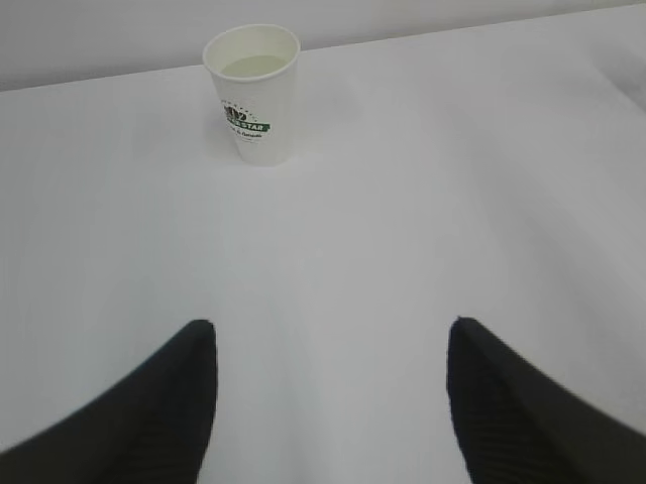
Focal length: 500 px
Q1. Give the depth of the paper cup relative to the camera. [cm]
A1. 42.7 centimeters

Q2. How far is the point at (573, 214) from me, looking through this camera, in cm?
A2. 45.7 centimeters

